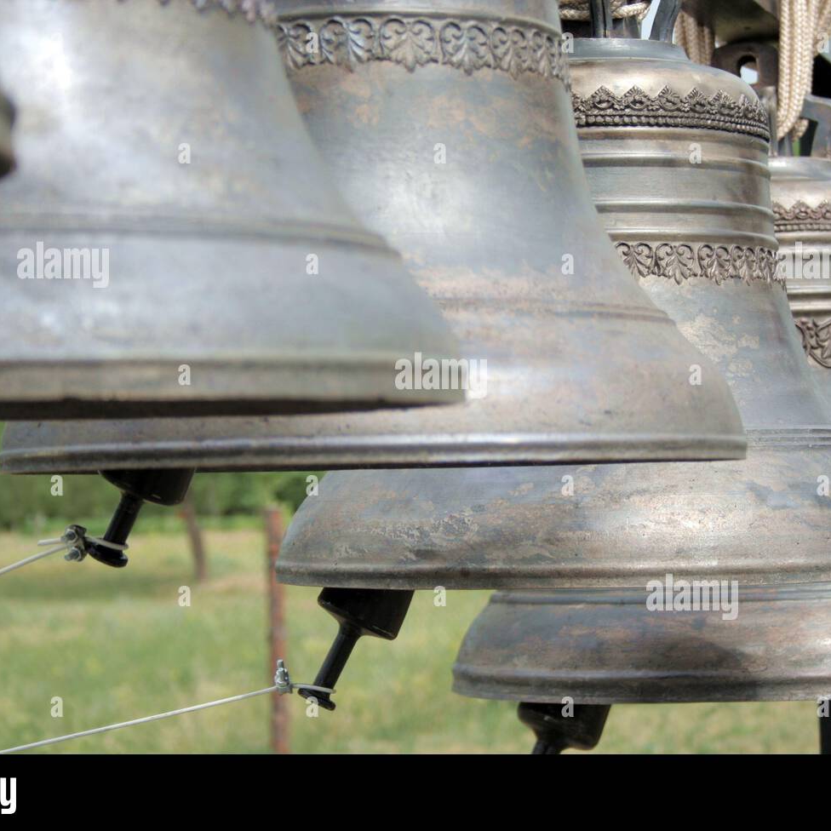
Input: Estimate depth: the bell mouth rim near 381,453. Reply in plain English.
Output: The bell mouth rim near 381,453 is at a depth of 1.17 metres.
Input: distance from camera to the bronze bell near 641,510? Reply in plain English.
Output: Seen from the camera, the bronze bell near 641,510 lies at a depth of 1.57 metres.
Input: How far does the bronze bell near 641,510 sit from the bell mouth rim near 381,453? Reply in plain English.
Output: Taking depth into account, the bell mouth rim near 381,453 and the bronze bell near 641,510 are 0.44 metres apart.
